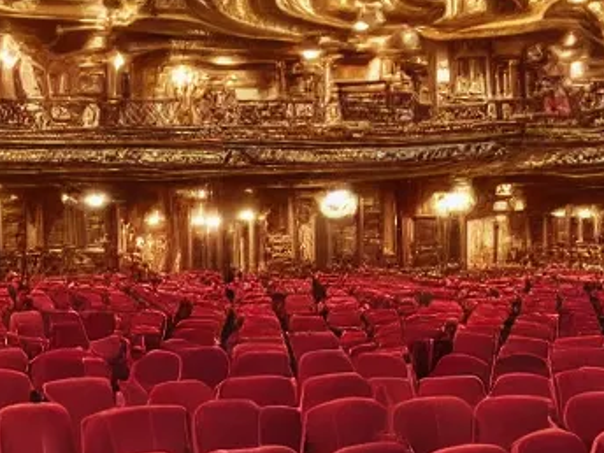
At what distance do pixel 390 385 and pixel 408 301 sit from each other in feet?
26.7

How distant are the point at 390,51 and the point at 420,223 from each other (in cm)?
455

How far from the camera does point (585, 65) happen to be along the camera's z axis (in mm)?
27074

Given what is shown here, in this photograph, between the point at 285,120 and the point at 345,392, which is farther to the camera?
the point at 285,120

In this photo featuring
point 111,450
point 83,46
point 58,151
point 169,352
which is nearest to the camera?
point 111,450

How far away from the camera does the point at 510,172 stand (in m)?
23.3

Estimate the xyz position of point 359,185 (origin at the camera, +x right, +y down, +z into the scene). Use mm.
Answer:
(1373, -1063, 26183)

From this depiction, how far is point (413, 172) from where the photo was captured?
23230 mm

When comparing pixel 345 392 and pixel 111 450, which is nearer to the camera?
pixel 111 450

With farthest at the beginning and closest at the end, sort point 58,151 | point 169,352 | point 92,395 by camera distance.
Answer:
1. point 58,151
2. point 169,352
3. point 92,395

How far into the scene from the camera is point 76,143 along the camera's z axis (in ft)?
69.4

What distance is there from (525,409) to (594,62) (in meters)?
23.6

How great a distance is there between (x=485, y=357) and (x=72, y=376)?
363 centimetres

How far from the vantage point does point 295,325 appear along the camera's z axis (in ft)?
35.4

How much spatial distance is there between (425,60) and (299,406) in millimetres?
22544

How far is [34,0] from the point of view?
21.8 m

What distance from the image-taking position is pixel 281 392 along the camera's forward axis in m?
6.08

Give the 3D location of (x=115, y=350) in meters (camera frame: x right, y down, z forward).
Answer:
(-1.61, 1.06, 8.76)

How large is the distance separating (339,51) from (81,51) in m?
6.80

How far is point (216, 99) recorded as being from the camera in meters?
24.9

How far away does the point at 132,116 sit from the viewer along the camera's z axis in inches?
884

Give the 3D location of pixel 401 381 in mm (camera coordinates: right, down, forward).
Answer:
(584, 941, 6515)
